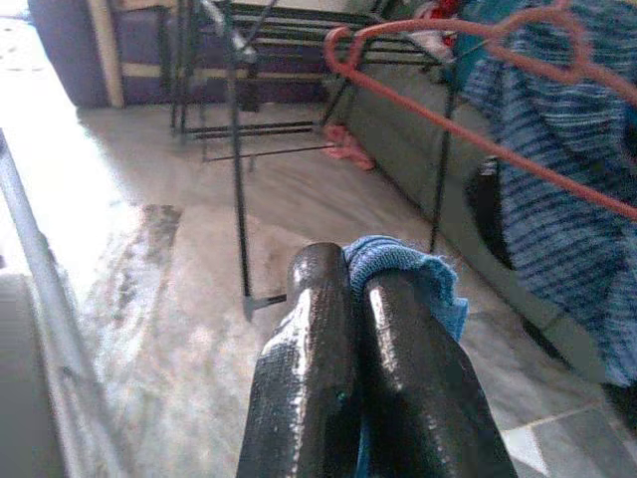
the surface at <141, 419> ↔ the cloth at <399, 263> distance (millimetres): 781
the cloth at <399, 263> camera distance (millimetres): 85
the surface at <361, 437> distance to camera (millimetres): 62
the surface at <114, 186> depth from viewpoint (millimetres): 1128
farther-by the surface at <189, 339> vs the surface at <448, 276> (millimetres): 756
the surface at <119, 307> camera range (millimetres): 865
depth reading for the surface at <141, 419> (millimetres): 716
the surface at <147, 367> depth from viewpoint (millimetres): 784
